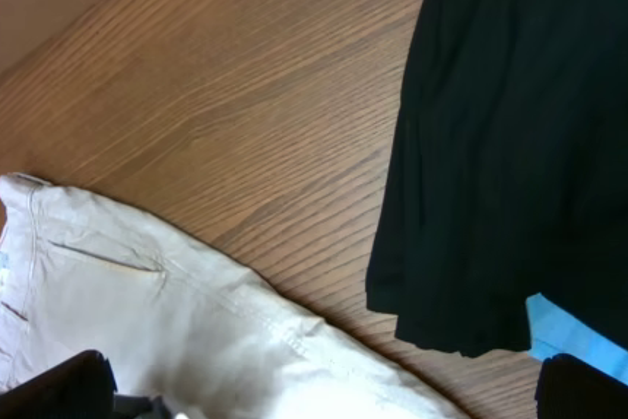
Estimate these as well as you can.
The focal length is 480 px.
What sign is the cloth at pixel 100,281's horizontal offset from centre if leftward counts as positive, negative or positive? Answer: Positive
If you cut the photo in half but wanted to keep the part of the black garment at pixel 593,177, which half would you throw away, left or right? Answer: Left
